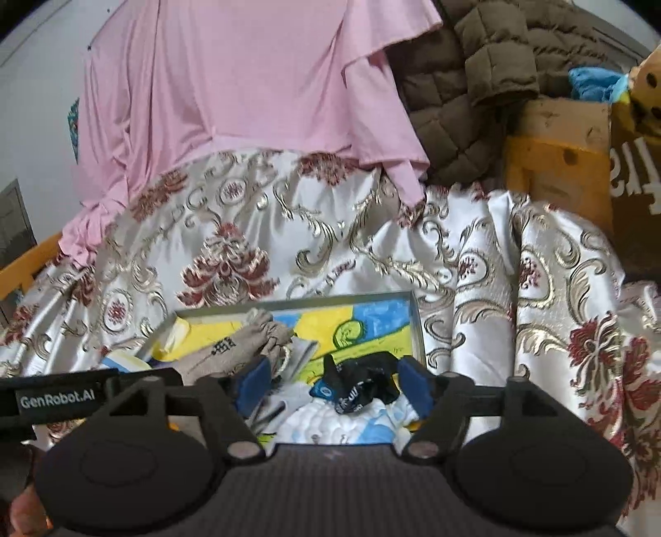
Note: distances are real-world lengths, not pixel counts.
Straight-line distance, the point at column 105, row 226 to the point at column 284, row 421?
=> 0.786 m
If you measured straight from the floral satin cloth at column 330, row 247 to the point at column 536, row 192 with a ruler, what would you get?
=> 0.370 m
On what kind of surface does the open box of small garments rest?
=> A patterned, shiny fabric cover
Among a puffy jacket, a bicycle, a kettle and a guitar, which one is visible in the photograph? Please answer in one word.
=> Jacket
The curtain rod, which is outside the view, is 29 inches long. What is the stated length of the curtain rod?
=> 29 inches
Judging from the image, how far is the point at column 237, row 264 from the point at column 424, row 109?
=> 0.484 m
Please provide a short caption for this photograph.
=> Gripper facing a box of clothing
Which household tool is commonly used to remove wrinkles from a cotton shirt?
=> A clothes iron
